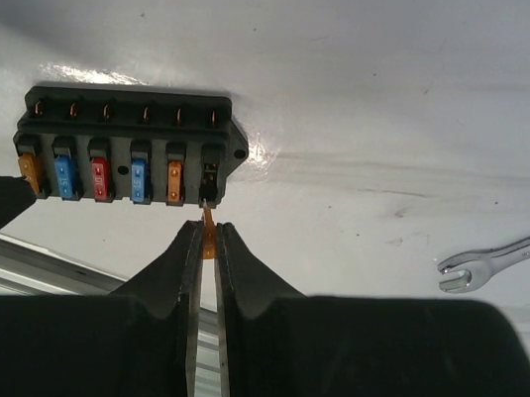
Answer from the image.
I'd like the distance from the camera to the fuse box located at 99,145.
16.4 centimetres.
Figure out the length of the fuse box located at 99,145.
10.5 centimetres.
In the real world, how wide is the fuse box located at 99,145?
5.0 centimetres.
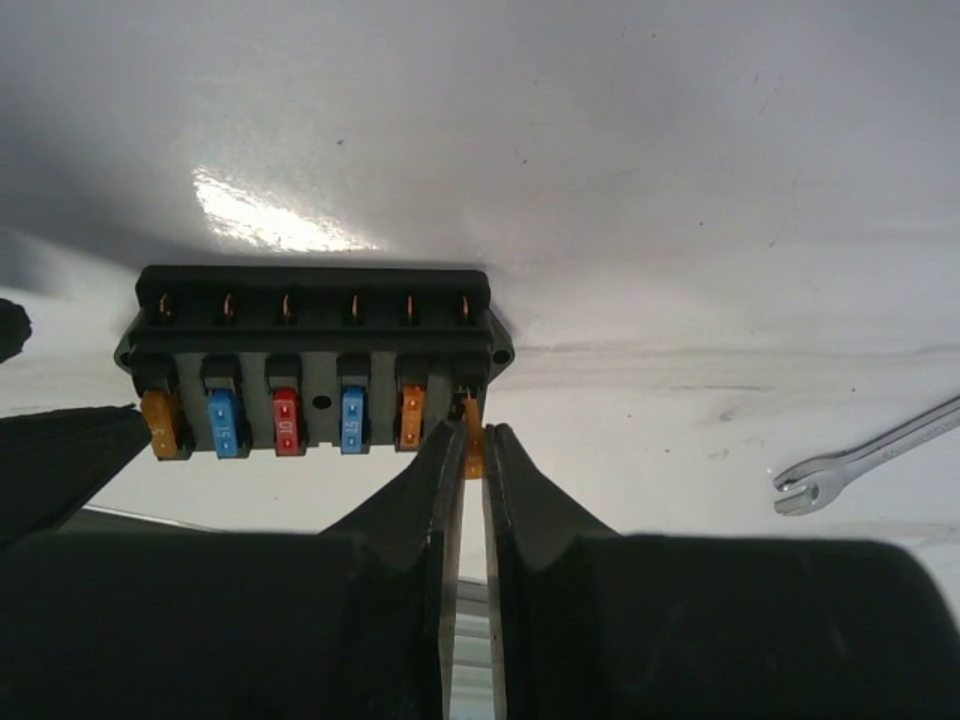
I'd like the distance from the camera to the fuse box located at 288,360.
15.0 centimetres.
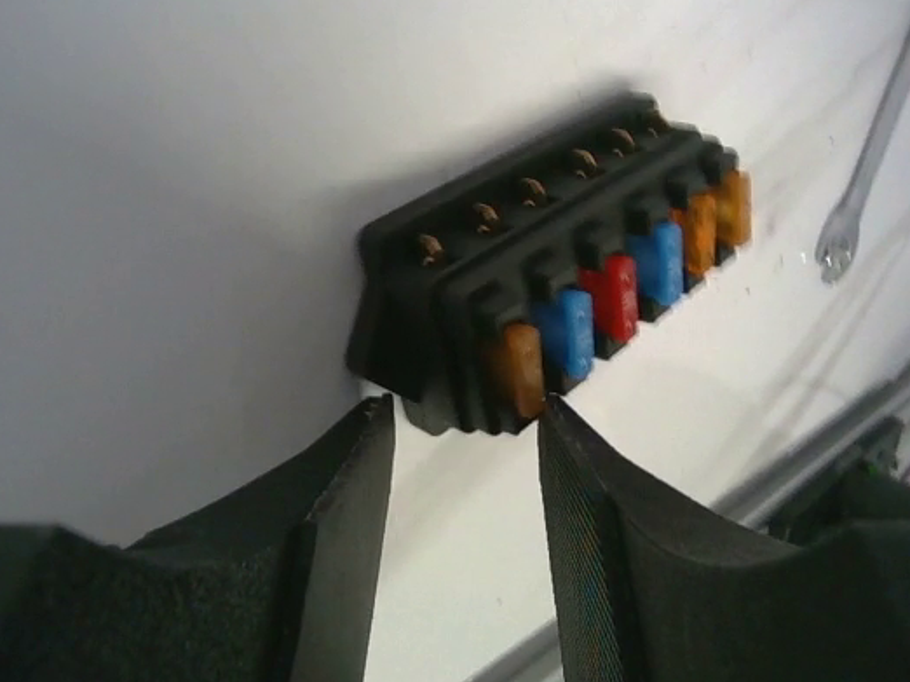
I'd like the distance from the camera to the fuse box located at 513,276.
13.4 centimetres.
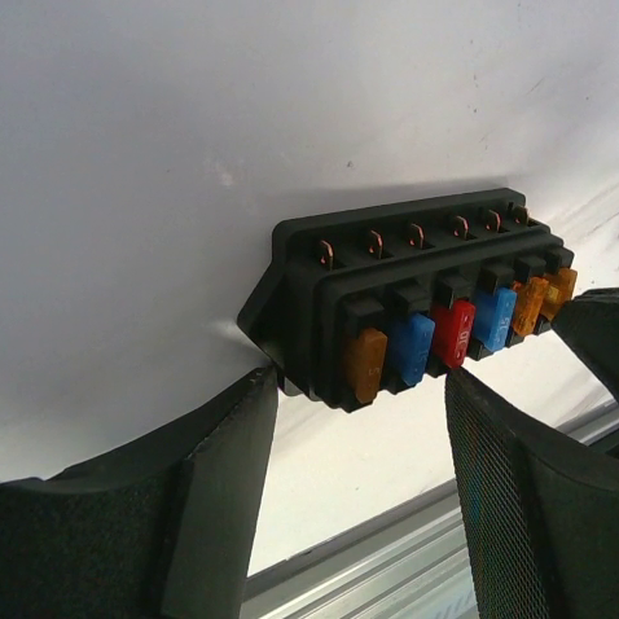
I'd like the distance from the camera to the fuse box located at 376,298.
12.5 centimetres.
